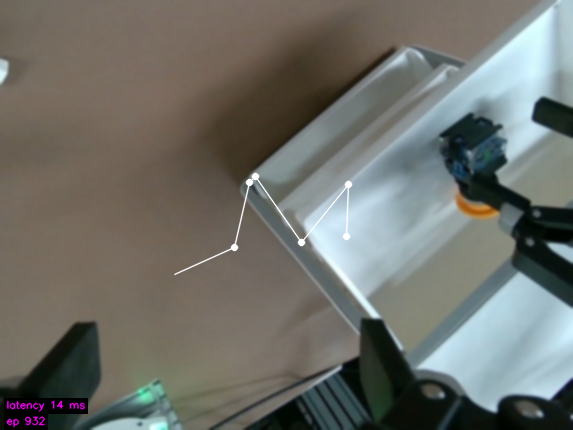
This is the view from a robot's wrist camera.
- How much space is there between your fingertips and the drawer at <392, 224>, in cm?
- 22.5 centimeters.
